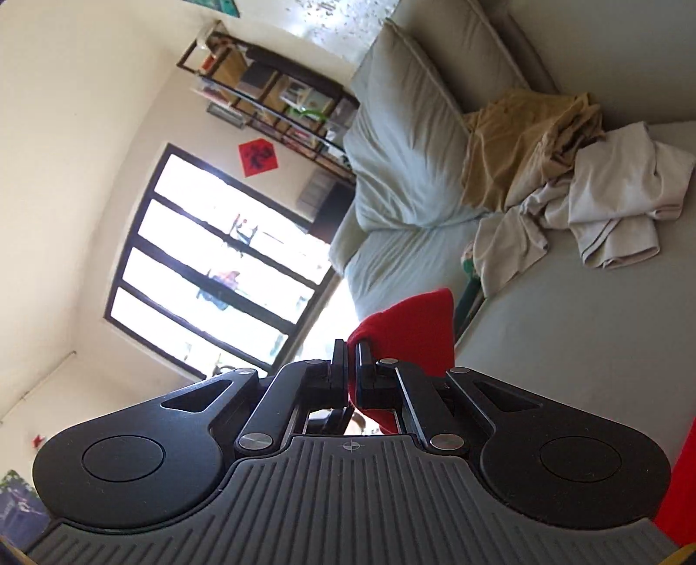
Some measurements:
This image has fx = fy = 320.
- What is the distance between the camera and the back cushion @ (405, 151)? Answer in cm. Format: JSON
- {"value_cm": 71.2}
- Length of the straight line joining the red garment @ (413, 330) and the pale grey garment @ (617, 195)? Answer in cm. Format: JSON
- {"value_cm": 31.8}
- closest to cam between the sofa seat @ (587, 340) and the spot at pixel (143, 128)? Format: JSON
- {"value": "sofa seat @ (587, 340)"}
